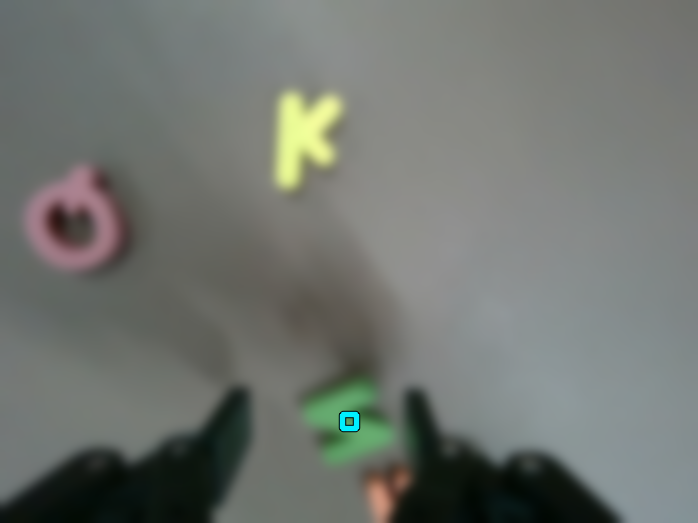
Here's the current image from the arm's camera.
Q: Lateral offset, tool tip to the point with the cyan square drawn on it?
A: right: 1cm
